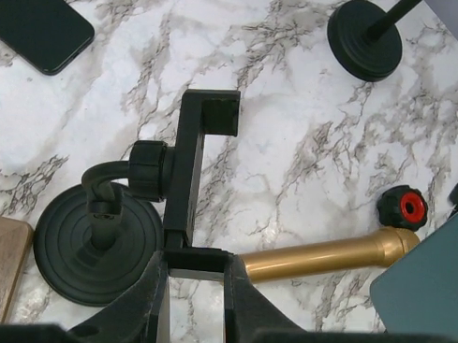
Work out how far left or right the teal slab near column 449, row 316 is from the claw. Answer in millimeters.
80 millimeters right to line up with the teal slab near column 449, row 316.
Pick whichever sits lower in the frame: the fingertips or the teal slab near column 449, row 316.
The teal slab near column 449, row 316 is lower in the frame.
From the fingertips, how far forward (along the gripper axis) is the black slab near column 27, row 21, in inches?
Still 10.9 inches.
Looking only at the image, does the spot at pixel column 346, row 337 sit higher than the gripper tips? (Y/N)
N.
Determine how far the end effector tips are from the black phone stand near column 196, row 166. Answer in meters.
0.039 meters from the fingertips.
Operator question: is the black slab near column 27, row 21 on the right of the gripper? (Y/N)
N.
